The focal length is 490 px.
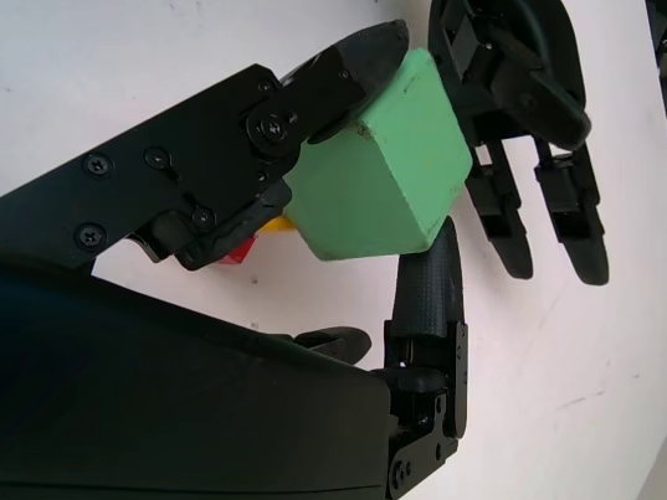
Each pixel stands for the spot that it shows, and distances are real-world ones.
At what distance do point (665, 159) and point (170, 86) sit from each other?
0.666 meters

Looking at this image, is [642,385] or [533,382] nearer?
[533,382]

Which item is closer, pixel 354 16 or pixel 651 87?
pixel 354 16

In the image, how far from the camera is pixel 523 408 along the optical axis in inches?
18.10

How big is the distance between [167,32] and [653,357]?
2.309 feet

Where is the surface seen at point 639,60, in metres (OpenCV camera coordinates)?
(0.380, -0.236, 0.594)

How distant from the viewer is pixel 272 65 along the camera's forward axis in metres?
0.293

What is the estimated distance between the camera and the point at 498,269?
0.432m

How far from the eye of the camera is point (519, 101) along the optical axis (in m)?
0.265

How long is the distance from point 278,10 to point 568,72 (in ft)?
0.566

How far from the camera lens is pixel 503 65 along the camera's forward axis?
261mm

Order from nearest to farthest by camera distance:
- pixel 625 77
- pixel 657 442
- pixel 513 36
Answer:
pixel 513 36
pixel 625 77
pixel 657 442

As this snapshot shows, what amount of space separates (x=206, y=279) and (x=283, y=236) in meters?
0.055

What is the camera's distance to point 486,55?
0.865ft

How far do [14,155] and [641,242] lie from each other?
0.668 meters

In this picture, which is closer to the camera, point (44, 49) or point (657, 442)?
point (44, 49)

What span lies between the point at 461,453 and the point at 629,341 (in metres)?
0.335

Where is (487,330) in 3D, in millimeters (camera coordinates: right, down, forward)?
(135, 71, 423)

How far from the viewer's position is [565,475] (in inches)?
20.16

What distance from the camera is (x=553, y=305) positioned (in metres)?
0.490

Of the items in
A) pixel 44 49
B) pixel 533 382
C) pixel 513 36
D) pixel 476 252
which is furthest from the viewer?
pixel 533 382

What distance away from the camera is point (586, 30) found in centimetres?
51.5

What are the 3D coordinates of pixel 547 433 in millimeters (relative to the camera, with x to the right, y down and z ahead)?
(219, 189, 488)
